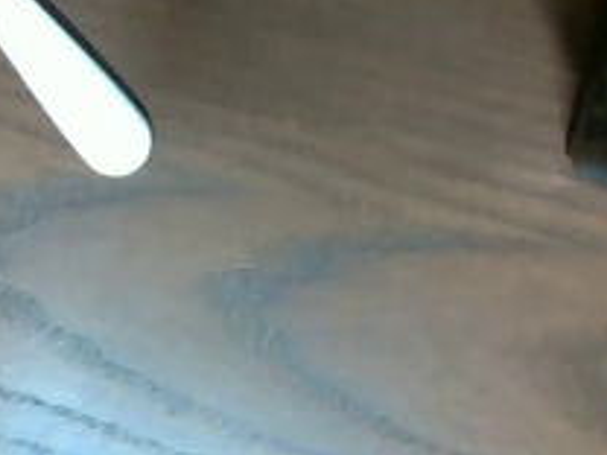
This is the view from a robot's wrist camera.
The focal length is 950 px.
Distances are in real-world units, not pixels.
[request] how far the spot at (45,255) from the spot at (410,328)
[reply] 0.118 m
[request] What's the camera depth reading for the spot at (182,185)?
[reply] 0.297 m
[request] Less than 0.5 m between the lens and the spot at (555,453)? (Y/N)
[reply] Y
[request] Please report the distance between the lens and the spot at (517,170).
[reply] 0.309 m
